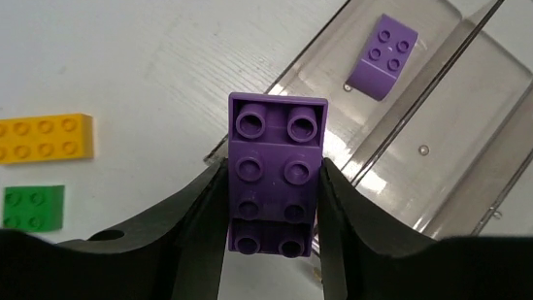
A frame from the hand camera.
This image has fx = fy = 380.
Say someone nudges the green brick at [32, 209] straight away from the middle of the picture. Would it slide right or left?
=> left
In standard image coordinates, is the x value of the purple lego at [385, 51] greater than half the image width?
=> yes
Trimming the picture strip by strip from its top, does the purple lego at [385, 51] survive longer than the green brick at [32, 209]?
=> no
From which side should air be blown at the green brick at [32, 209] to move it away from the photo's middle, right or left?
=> right
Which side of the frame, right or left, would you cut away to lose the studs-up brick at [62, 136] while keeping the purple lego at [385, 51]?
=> left
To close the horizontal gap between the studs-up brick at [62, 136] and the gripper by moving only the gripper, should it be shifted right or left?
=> left
